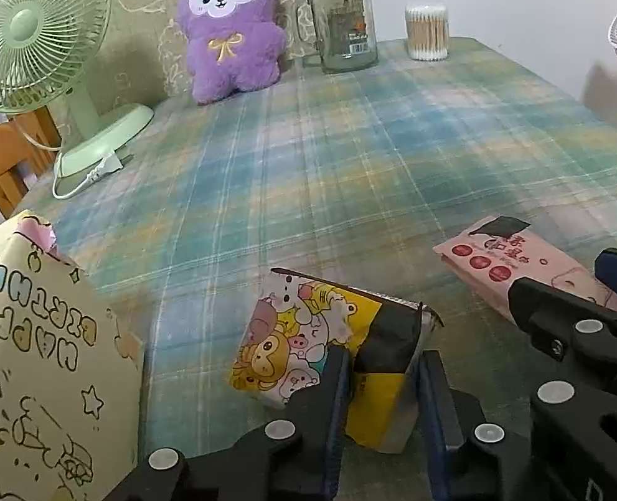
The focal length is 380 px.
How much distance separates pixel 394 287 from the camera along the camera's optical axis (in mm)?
182

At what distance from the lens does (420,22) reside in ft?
1.329

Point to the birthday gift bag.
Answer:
(9, 373)

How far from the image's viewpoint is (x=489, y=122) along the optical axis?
283 mm

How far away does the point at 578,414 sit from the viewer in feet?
0.169

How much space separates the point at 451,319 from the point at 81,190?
41.2 centimetres

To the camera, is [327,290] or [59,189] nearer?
[327,290]

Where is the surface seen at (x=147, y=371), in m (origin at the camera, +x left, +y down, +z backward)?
(0.086, 0.061, -0.180)

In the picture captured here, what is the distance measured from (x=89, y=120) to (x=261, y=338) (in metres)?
0.488

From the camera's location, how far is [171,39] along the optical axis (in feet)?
1.649

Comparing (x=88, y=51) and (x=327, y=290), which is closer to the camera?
(x=327, y=290)

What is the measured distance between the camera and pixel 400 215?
21.9cm

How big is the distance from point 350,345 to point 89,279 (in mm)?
222

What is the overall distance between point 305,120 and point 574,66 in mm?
576

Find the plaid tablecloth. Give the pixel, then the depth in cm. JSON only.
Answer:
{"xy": [376, 173], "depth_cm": 25.8}

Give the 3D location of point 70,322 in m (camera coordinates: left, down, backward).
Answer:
(0.097, 0.027, -0.131)

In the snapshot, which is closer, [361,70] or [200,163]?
[200,163]

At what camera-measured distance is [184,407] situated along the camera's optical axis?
0.161 m

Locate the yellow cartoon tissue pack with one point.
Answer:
(319, 353)

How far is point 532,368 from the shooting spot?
132 millimetres
